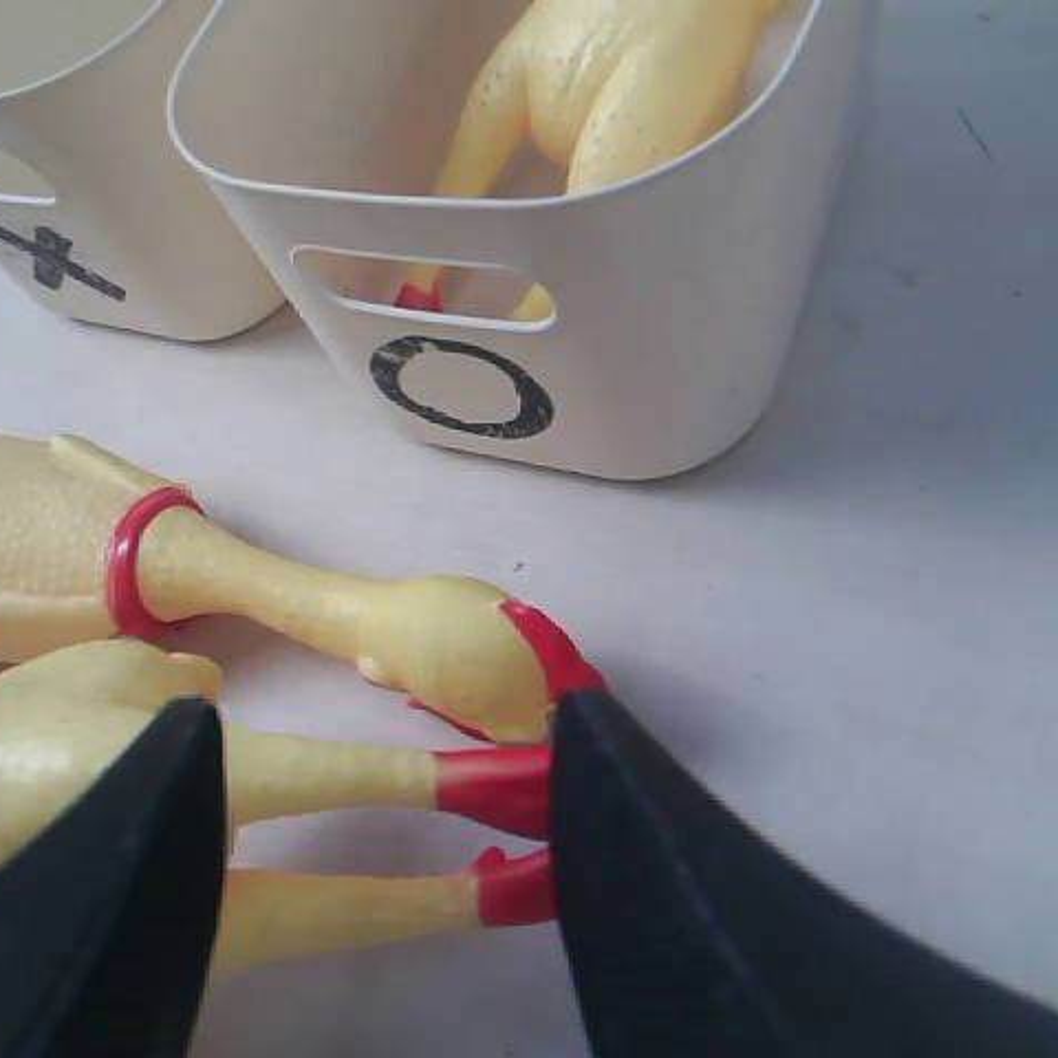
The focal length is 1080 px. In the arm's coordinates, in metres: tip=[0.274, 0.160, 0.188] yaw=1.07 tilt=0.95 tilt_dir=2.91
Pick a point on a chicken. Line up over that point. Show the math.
Chicken: at (5, 549)
Going straight down, the gripper lands at: (638, 993)
Error right in the picture ≈ -0.185 m
Error up in the picture ≈ 0.134 m
Picture right, in the arm's axes = (cos(yaw), sin(yaw)) = (cos(1.07), sin(1.07)) = (0.480, 0.877)
Picture up, in the arm's axes = (-sin(yaw), cos(yaw)) = (-0.877, 0.480)
Move = error right × picture right + error up × picture up = -0.185 × (0.480, 0.877) + 0.134 × (-0.877, 0.480) = (-0.206, -0.098) m
Target = tip + move = (0.274, 0.160) + (-0.206, -0.098) = (0.068, 0.062) m
Length of the move = √((-0.206)² + (-0.098)²) = 0.228 m
Lined up already (within 0.02 m)? 0.228 ≥ 0.02, so no
